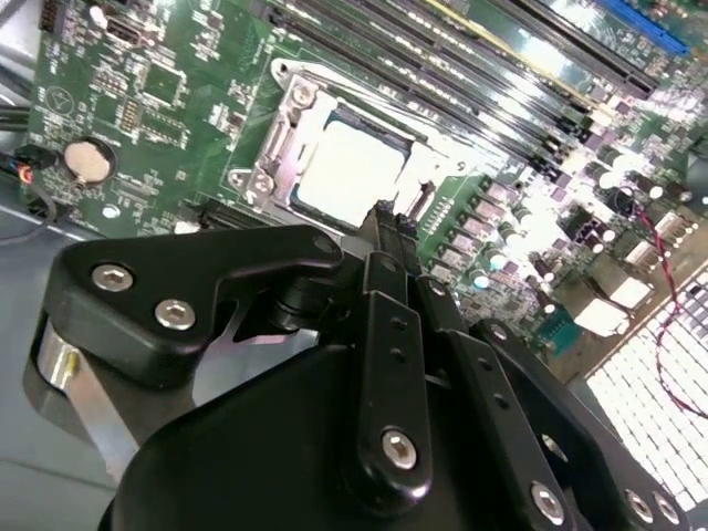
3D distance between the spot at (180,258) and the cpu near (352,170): 13 cm.
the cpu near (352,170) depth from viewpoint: 21 cm.
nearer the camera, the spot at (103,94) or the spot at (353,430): The spot at (353,430).
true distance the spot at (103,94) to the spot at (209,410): 19 cm.
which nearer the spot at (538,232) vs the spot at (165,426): The spot at (165,426).
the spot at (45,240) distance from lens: 21 cm.
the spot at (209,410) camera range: 6 cm.
